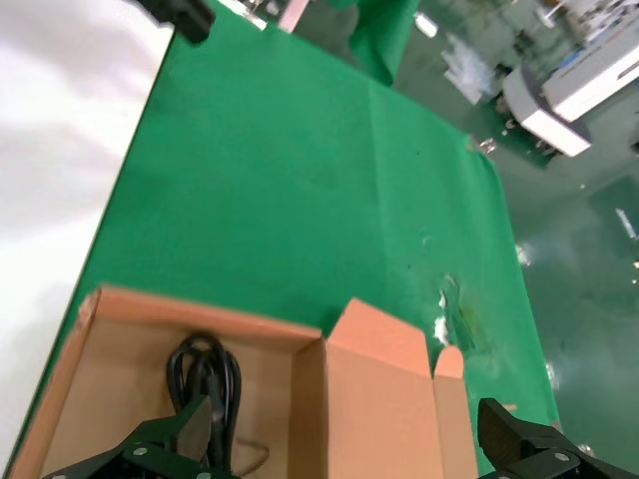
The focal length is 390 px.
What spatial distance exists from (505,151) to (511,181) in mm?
283

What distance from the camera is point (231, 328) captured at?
316 mm

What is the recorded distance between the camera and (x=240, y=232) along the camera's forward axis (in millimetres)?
396

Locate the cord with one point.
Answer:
(206,364)

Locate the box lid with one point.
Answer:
[380,398]

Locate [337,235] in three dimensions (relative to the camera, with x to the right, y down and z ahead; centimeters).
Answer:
(1.9, -0.8, 46.5)

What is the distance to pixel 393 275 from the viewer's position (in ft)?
1.583

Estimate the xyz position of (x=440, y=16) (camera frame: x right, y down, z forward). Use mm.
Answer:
(972, -1842, 3160)

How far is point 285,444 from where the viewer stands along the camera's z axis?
0.329 meters

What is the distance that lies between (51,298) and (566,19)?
5806 mm

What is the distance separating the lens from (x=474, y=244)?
0.607 m

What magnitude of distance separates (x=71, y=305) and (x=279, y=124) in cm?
31.6

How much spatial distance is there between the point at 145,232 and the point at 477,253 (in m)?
0.471

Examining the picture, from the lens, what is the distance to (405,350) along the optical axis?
1.356ft

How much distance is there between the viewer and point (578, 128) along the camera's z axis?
268.1cm

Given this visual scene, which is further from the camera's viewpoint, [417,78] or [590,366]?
[417,78]

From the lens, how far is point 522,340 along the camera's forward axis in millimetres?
561

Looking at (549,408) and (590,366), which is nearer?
(549,408)

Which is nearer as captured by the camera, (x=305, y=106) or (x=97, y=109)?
(x=97, y=109)
